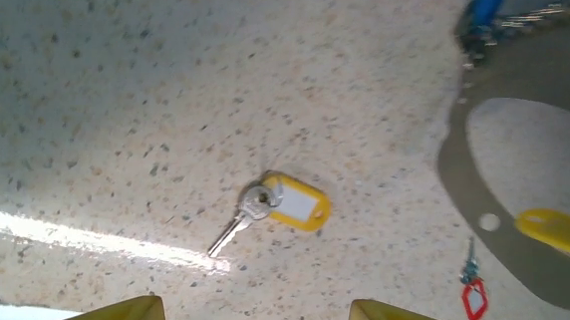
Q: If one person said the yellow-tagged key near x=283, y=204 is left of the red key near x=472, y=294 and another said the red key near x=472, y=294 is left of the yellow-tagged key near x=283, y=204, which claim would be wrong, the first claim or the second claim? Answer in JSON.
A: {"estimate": "the second claim"}
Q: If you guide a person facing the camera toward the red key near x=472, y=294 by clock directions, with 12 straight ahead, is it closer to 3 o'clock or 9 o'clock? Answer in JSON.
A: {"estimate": "9 o'clock"}
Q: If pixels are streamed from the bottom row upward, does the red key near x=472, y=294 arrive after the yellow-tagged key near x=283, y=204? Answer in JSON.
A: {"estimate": "no"}
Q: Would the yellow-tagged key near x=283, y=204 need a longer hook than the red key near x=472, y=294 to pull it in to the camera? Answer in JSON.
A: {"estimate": "no"}
